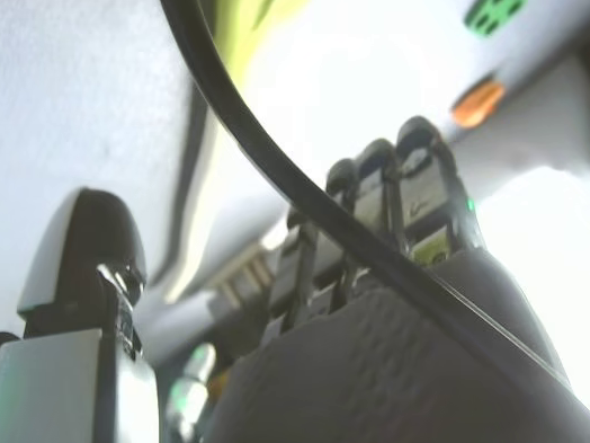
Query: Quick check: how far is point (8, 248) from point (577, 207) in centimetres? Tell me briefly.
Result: Close to 59.6 cm.
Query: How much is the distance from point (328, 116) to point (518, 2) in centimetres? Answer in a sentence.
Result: It's about 16.1 cm.
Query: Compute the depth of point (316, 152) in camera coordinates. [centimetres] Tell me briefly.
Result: 33.6 cm, roughly.
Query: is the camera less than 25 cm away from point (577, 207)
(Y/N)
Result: N
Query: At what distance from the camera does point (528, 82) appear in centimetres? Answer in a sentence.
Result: Its depth is about 45.5 cm.
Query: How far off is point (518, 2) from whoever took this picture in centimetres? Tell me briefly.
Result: 27.4 cm or so.
